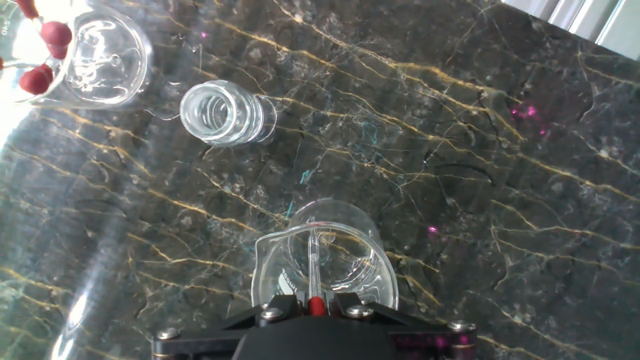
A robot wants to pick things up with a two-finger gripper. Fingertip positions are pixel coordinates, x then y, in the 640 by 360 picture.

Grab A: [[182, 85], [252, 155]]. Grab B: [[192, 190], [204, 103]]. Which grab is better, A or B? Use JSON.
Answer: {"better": "A", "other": "finger_hits_object"}

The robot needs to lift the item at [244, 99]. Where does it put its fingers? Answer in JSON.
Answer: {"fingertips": [[221, 156], [228, 66]]}

